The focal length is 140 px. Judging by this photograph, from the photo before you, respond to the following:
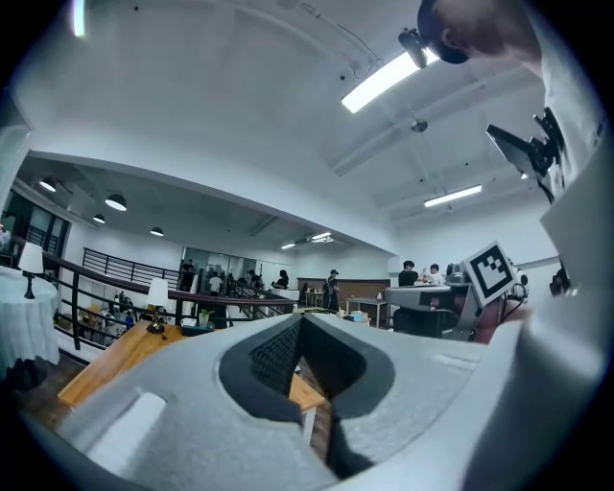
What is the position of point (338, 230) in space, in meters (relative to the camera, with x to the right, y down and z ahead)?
(0.600, -0.238, 2.538)

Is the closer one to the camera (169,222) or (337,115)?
(337,115)

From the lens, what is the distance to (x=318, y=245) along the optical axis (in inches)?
261.42

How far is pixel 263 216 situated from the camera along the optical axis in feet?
16.88

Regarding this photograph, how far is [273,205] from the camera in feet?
6.18

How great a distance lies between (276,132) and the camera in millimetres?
2123

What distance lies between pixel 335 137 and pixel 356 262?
13.801 feet

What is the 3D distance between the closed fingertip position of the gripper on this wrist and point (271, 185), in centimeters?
206.2

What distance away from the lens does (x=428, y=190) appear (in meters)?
2.94

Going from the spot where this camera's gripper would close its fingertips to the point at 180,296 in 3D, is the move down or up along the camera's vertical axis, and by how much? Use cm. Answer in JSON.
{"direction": "down", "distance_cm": 46.4}

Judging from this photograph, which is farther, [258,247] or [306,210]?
[258,247]

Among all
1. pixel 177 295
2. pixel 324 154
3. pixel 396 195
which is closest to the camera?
pixel 177 295

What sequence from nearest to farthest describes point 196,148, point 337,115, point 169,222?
point 196,148, point 337,115, point 169,222

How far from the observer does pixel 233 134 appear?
5.522ft

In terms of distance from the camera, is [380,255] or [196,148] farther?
[380,255]

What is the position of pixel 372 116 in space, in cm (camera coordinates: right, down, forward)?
(109.6, -205.4, 175.7)

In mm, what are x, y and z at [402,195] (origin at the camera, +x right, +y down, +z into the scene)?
(2575, -1287, 3293)

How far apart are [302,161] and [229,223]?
4619 mm

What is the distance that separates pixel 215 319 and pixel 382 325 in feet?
14.57

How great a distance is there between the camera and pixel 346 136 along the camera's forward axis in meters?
2.22

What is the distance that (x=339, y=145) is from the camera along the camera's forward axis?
241.6cm

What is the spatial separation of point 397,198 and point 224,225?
618.9 cm

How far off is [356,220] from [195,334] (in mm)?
3108

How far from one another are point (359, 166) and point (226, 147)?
2.49m

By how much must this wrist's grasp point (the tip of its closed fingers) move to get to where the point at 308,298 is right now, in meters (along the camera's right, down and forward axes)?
(0.162, 2.305, 5.896)

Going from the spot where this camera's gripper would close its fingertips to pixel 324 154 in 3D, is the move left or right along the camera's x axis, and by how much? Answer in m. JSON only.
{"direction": "right", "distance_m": 0.403}

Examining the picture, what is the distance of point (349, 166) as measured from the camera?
2.63 m
